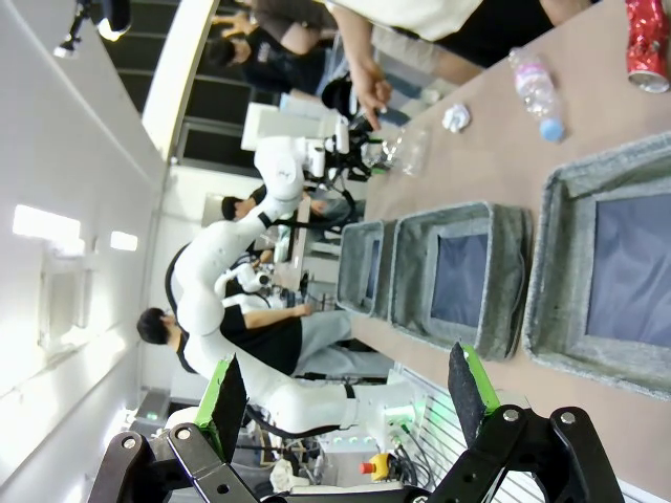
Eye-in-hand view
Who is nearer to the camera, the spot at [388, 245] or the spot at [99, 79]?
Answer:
spot at [388, 245]
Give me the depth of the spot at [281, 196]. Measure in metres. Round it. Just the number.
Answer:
1.0
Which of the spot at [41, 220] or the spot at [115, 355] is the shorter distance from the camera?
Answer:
spot at [41, 220]
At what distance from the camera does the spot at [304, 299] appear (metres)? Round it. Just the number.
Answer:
2.5
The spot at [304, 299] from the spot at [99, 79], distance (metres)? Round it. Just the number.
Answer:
2.5
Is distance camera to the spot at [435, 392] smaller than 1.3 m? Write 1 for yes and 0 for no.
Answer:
1
